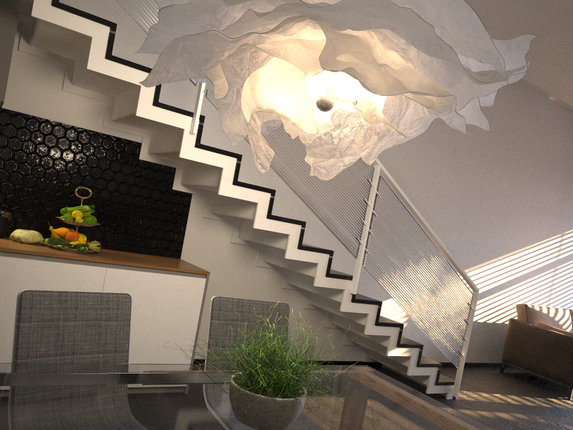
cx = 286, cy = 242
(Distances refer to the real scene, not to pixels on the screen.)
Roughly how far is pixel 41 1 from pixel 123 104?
0.89 m

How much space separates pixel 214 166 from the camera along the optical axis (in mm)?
3111

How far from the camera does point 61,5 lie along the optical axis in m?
2.54

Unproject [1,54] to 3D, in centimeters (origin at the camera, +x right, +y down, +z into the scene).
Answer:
(-166, -109, 288)

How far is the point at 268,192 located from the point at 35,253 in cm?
146

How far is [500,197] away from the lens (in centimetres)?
609

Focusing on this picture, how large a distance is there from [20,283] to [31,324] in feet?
4.32

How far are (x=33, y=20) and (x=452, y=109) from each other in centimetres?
291

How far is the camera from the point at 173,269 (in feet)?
11.0

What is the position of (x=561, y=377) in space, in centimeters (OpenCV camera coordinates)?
(307, 151, 554)

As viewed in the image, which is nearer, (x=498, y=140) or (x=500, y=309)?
(x=498, y=140)

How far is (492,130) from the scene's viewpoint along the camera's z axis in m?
5.84

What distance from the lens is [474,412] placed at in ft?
14.3

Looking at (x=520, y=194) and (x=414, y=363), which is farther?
(x=520, y=194)

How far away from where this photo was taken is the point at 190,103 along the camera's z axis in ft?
12.7

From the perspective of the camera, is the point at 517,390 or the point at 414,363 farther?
the point at 517,390

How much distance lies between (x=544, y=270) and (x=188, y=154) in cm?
570

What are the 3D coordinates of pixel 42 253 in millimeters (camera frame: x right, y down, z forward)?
(-1430, 68, 2900)

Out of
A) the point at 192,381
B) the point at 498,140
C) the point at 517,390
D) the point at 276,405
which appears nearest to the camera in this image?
the point at 276,405

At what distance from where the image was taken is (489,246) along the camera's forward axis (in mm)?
6095

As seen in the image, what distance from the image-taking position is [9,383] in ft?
4.64

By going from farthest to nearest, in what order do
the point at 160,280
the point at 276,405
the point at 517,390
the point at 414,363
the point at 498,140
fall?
the point at 498,140 → the point at 517,390 → the point at 414,363 → the point at 160,280 → the point at 276,405

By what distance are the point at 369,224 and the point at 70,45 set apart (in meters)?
2.34
